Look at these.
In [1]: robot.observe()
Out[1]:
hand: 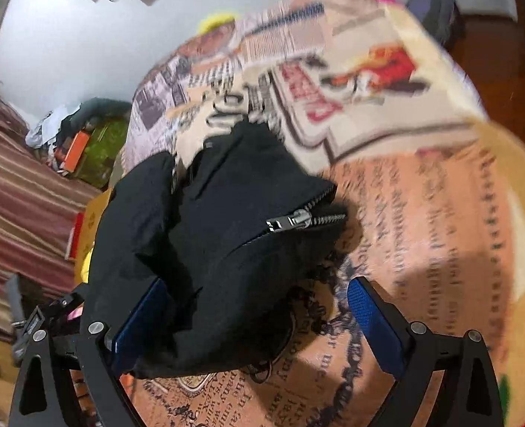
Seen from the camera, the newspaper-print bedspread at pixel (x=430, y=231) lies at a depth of 100 mm.
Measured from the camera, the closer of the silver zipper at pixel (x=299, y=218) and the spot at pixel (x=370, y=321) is the spot at pixel (x=370, y=321).
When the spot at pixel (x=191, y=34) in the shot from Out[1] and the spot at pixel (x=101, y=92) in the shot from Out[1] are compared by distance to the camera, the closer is the spot at pixel (x=191, y=34) in the shot from Out[1].
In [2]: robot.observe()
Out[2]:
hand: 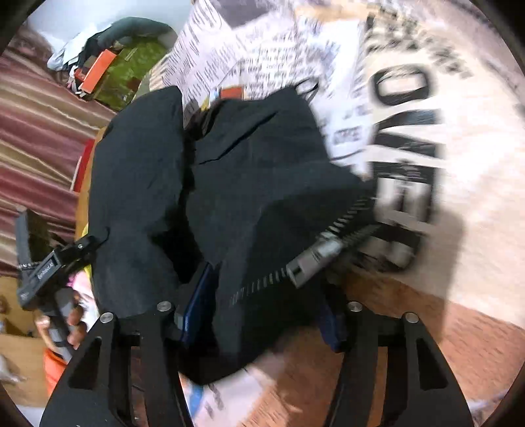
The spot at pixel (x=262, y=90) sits 163 mm from the camera.
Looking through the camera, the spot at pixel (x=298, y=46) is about 120 mm away.
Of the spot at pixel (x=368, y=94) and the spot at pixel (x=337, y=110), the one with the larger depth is the spot at pixel (x=337, y=110).
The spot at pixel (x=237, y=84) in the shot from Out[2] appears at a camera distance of 175 mm.
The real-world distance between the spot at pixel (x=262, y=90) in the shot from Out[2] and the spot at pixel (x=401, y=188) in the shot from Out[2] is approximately 152 mm.
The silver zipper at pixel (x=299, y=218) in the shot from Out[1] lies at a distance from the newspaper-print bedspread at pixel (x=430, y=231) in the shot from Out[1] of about 74 mm.
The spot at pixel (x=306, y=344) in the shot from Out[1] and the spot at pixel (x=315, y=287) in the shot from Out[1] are 34 mm apart.
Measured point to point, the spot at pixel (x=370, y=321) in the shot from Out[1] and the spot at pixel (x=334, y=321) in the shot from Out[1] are 33 mm apart.
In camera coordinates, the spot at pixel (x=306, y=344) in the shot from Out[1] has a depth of 113 mm.
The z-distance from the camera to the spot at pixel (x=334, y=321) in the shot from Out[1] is 111 mm.
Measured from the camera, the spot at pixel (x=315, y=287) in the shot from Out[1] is 127 mm away.
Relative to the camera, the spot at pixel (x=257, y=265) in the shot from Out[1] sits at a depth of 107 mm.
